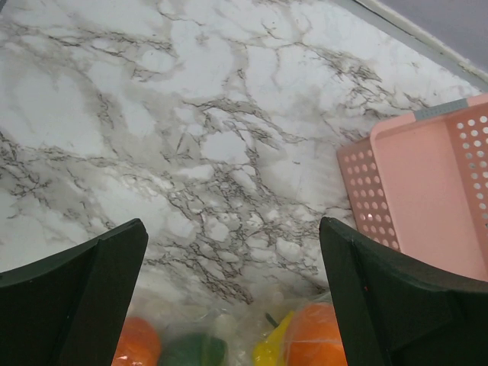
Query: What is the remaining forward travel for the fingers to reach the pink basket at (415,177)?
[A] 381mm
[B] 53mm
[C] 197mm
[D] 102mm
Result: [C] 197mm
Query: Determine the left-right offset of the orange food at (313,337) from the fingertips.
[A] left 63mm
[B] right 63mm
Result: [B] right 63mm
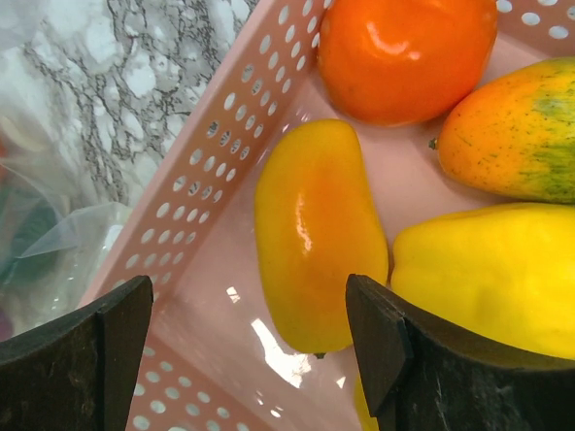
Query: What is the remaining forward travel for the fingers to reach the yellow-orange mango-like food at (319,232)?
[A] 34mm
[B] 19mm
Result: [A] 34mm
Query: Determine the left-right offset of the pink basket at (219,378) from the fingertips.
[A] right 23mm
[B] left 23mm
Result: [B] left 23mm
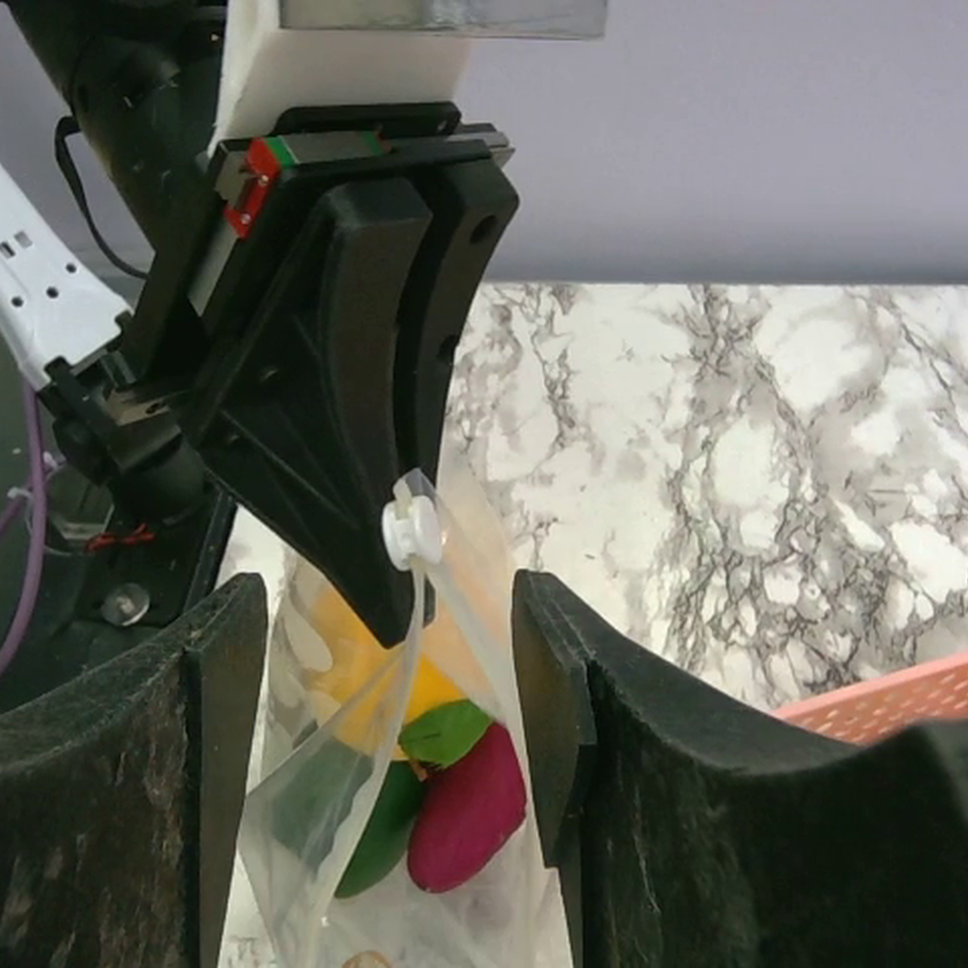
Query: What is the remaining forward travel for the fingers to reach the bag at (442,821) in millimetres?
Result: 13mm.
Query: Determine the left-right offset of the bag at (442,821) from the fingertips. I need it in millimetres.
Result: Right 14mm.
